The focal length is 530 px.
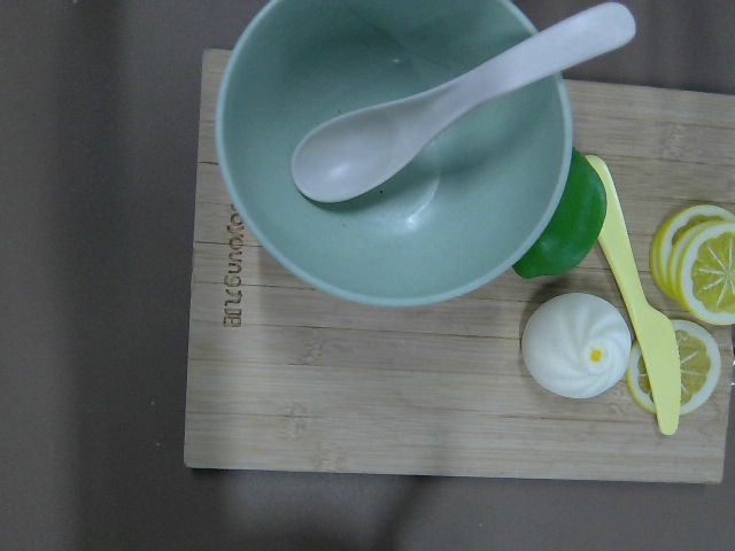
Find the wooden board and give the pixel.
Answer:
[461,390]

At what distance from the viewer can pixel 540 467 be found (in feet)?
1.048

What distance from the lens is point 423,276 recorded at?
0.220 meters

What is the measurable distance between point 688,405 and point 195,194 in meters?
0.322

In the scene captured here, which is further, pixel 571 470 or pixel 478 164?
pixel 571 470

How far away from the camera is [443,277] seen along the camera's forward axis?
0.213 meters

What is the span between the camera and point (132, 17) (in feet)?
1.005

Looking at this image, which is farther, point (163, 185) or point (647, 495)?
point (647, 495)

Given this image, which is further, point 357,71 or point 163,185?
point 163,185

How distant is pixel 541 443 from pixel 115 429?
0.837 feet

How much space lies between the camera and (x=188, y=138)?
1.020 ft

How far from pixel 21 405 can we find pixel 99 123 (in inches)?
6.81

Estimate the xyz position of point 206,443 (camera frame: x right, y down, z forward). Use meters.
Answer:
(-0.094, 0.098, 0.306)

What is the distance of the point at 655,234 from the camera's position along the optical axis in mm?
318

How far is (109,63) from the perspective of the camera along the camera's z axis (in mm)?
306

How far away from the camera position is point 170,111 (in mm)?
310

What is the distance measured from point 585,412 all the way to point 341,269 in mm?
193

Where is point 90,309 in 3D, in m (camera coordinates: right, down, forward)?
(-0.164, 0.021, 0.313)
